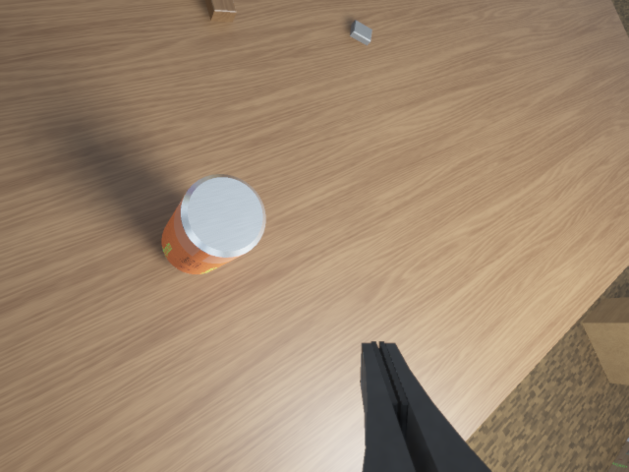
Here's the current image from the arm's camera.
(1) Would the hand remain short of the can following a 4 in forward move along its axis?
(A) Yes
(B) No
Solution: (A) Yes
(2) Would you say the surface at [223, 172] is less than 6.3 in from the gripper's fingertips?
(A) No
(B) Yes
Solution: (A) No
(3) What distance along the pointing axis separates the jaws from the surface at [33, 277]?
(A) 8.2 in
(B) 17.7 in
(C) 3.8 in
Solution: (A) 8.2 in
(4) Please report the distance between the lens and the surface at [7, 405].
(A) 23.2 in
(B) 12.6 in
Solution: (B) 12.6 in
